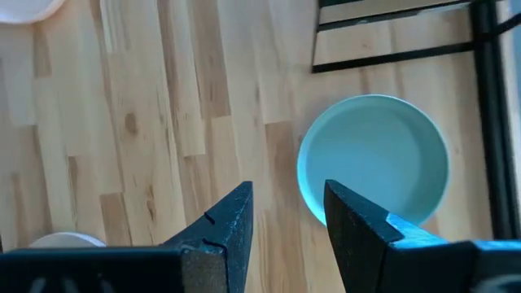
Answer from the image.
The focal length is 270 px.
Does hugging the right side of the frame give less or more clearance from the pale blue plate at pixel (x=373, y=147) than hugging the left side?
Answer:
less
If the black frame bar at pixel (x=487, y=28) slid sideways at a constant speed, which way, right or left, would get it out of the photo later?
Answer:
left
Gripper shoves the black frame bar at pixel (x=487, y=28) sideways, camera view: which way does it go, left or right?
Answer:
right
